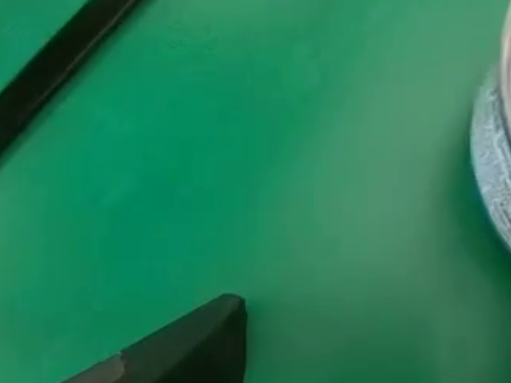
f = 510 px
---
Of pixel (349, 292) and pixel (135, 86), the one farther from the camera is pixel (135, 86).
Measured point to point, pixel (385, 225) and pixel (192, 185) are 1.8in apart.
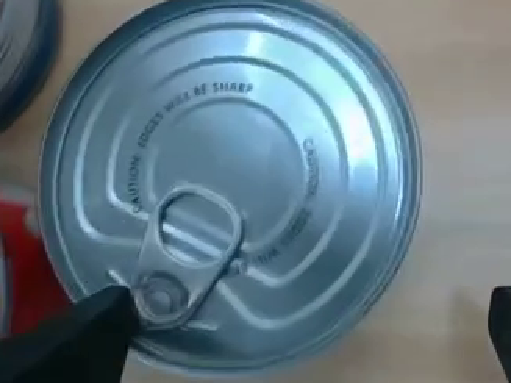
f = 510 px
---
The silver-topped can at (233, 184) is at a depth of 4.1in.
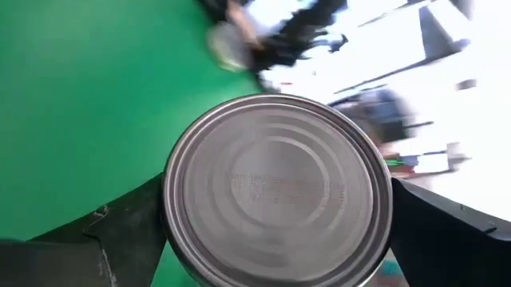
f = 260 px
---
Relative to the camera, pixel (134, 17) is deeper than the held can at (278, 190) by 9.0in.
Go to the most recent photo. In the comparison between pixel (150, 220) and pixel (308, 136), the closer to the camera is pixel (150, 220).
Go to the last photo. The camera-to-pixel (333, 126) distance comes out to 4.2in.
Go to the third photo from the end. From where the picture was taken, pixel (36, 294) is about 4.6in away.
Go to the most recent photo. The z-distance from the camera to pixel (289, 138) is 4.1in.
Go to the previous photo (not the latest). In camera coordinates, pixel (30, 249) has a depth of 4.9in.
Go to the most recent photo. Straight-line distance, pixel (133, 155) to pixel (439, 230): 10.3in.
